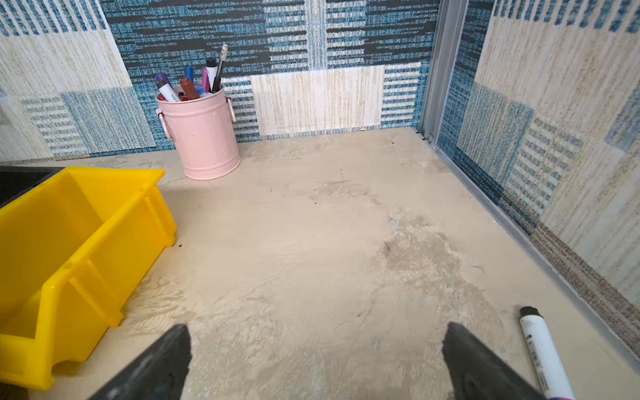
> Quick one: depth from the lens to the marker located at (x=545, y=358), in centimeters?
19.8 cm.
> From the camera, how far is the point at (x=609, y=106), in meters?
0.245 m.
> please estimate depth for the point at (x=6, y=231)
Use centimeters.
23.4 cm.
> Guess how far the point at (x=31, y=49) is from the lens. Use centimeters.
42.3 cm.
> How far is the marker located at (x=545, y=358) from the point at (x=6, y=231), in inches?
18.1 in.
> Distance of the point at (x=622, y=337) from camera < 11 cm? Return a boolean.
False
